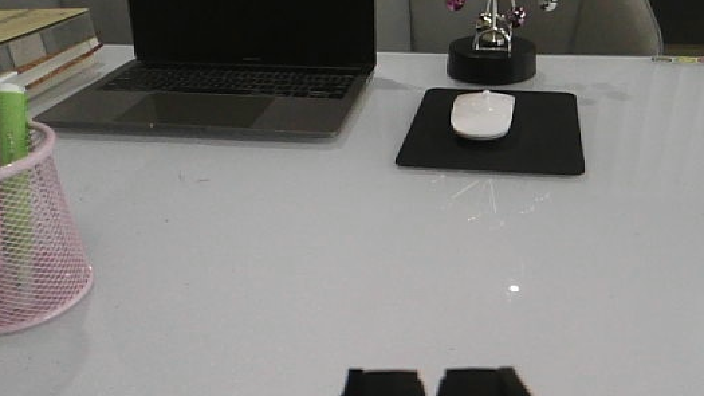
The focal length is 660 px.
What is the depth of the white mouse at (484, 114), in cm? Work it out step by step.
True size ≈ 5.6 cm
Endpoints: (451, 114), (511, 114)
Size in pixels = 511 − 451 = 60 px
Distance from the camera = focal length × true size / size in pixels = 660 × 5.6 / 60 = 61.6 cm
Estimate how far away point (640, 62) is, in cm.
82.5
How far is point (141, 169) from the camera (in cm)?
57.6
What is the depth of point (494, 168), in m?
0.569
